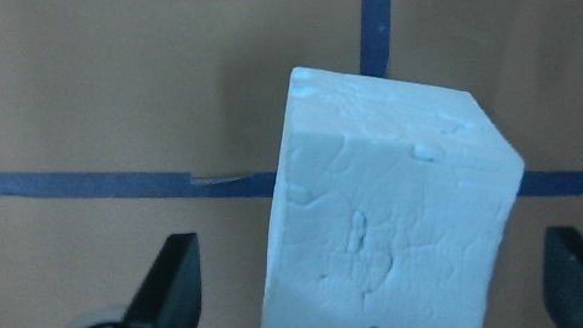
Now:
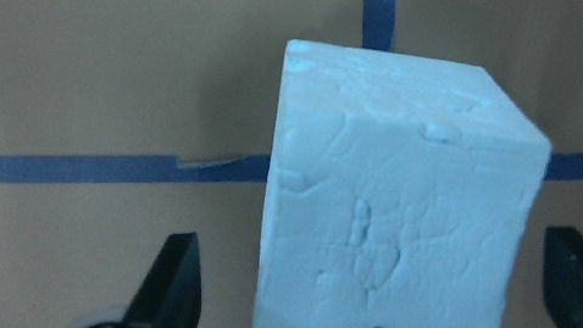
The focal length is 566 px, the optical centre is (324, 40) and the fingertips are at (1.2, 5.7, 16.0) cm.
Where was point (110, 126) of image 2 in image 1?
[130, 145]
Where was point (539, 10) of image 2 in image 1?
[520, 41]
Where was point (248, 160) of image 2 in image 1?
[255, 177]
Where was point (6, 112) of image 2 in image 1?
[35, 133]
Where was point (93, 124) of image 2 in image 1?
[114, 144]
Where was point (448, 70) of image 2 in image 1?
[437, 95]
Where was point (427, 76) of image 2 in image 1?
[418, 101]
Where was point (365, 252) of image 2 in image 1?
[362, 259]
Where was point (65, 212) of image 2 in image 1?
[87, 226]
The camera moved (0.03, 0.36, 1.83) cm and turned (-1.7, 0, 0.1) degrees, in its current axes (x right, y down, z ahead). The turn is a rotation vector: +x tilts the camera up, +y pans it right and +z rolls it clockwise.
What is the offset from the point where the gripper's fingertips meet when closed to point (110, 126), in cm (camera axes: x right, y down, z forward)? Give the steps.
Same point in image 1: (130, 145)
Lens distortion: small
With the camera's turn undone = (130, 145) rotated by (1.7, 0, -0.1) degrees = (131, 128)
Disparity in x = 131 - 110 = 21 px
Pixels from centre = 131 - 324 = -193 px
Depth = (focal length * move right - pixels from centre * move ahead) / disparity = (566 * 0.03 - (-193) * 1.83) / 21 = (16.98 - (-353.19)) / 21 = 370.17 / 21 = 17.6 cm
Right of the camera = (x - centre x) * depth / focal length = (110 - 324) * 17.6 / 566 = -6.7 cm
Down from the camera = (y - centre y) * depth / focal length = (126 - 40) * 17.6 / 566 = 2.7 cm
Offset = (right, down, depth) - fingertips = (-6.7, 2.7, 17.6) - (1.2, 5.7, 16.0) = (-7.9, -3.0, 1.6) cm
Would closing now pinch that exact spot? no
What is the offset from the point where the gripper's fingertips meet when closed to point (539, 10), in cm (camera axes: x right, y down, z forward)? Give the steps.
Same point in image 1: (520, 41)
Lens distortion: small
With the camera's turn undone = (520, 41) rotated by (1.7, 0, -0.1) degrees = (520, 24)
Disparity in x = 520 - 539 = -19 px
Pixels from centre = 520 - 324 = 196 px
Depth = (focal length * move right - pixels from centre * move ahead) / disparity = (566 * 0.03 - 196 * 1.83) / (-19) = (16.98 - 358.68) / (-19) = -341.7 / (-19) = 18.0 cm
Right of the camera = (x - centre x) * depth / focal length = (539 - 324) * 18.0 / 566 = 6.8 cm
Down from the camera = (y - centre y) * depth / focal length = (10 - 40) * 18.0 / 566 = -1.0 cm
Offset = (right, down, depth) - fingertips = (6.8, -1.0, 18.0) - (1.2, 5.7, 16.0) = (5.6, -6.7, 2.0) cm
Would closing now pinch that exact spot? no
